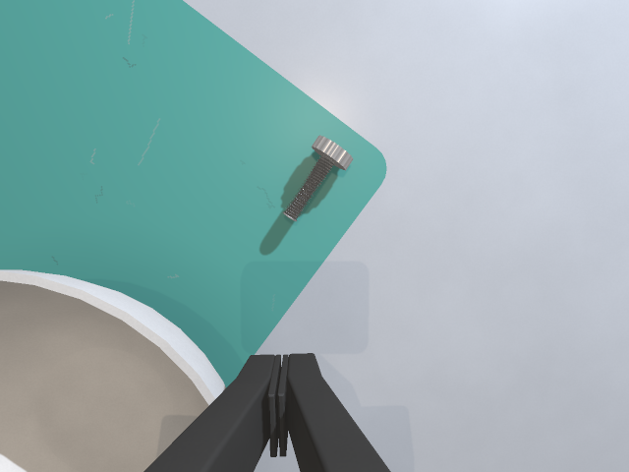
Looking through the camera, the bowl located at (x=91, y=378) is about 18.1 centimeters away.
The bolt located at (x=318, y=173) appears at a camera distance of 16.4 centimeters.
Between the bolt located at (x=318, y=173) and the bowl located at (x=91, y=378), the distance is 15.2 centimeters.
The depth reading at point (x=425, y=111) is 17.4 centimeters.
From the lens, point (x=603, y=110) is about 17.4 centimeters away.
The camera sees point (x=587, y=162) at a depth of 17.7 centimeters.
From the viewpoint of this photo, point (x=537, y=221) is 17.9 centimeters away.
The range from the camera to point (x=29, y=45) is 16.9 centimeters.
